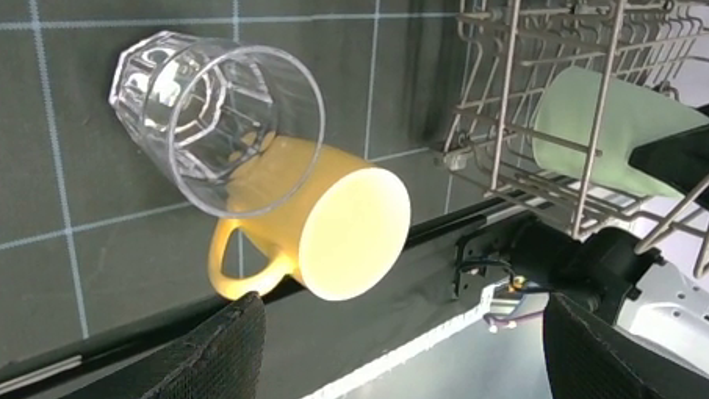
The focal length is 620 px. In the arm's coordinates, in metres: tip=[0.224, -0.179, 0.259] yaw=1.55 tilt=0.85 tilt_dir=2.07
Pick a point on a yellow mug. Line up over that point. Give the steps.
Yellow mug: pixel (327, 227)
Where the gripper would land: (55, 95)
Offset right in the picture ≈ 0.086 m
Offset up in the picture ≈ -0.069 m
Picture right, in the arm's axes = (cos(yaw), sin(yaw)) = (cos(1.55), sin(1.55)) = (0.021, 1.000)
Picture up, in the arm's axes = (-sin(yaw), cos(yaw)) = (-1.000, 0.021)
Move = offset right × picture right + offset up × picture up = 0.086 × (0.021, 1.000) + (-0.069) × (-1.000, 0.021) = (0.071, 0.085) m
Goal = tip + move = (0.224, -0.179) + (0.071, 0.085) = (0.295, -0.094) m
Length of the move = √(0.071² + 0.085²) = 0.111 m
Lined up before the move (within 0.02 m)? 0.111 ≥ 0.02, so no
